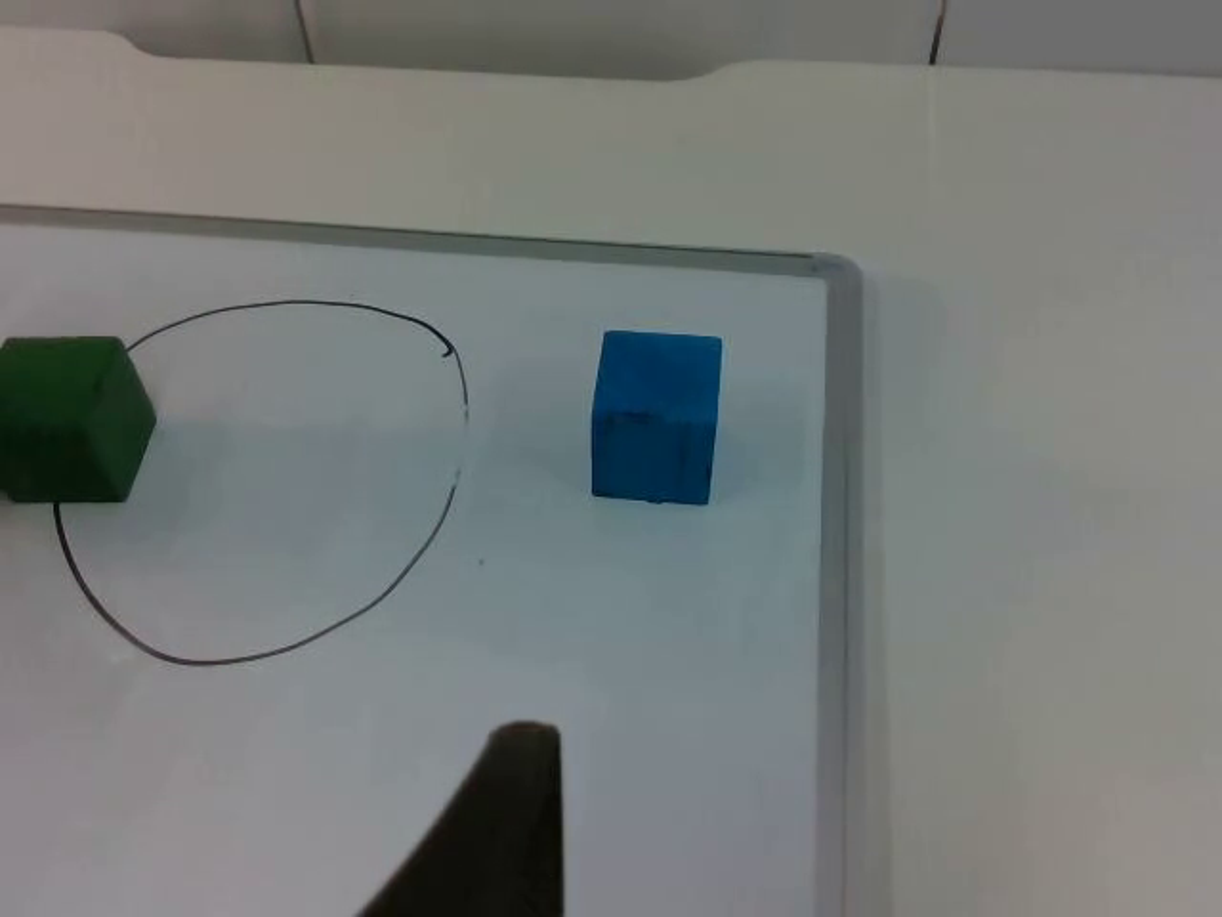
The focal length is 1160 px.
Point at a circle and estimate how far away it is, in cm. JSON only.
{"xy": [298, 476], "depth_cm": 49.6}
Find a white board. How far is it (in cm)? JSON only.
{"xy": [260, 788], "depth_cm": 40.3}
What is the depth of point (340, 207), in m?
0.63
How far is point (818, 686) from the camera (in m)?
0.42
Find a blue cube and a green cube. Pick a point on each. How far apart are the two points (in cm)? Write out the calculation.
Blue cube: pixel (659, 381), depth: about 45.6 cm
Green cube: pixel (79, 419), depth: about 45.1 cm
Offset in the image plane: about 22.4 cm
Depth offset = 45.6 - 45.1 = 0.5 cm
Straight-line distance = sqrt(offset in the image plane^2 + depth offset^2) = sqrt(22.4^2 + 0.5^2) = 22.4 cm
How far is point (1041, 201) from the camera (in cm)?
61.7
